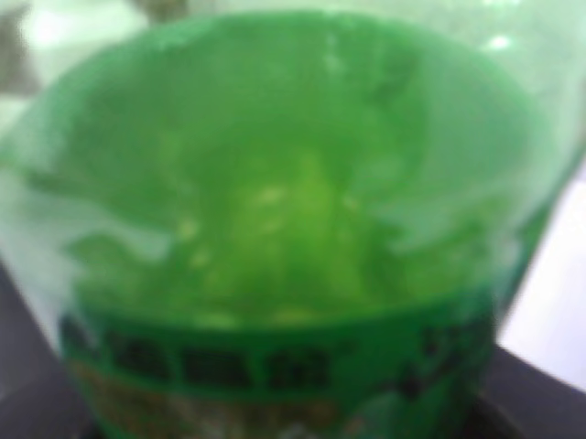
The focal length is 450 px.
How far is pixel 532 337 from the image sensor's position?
0.174 m

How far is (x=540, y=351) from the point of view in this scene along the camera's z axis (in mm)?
171

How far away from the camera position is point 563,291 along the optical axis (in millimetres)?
185
